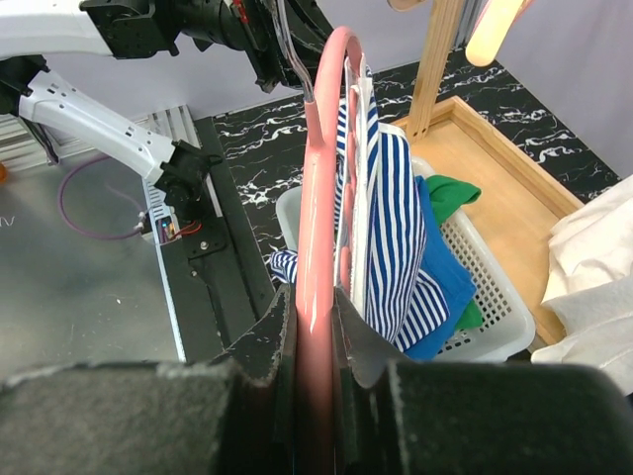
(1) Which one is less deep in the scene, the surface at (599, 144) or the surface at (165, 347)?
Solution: The surface at (165, 347)
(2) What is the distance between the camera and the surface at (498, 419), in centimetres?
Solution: Around 3.1 cm
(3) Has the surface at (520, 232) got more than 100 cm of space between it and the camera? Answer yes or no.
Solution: No
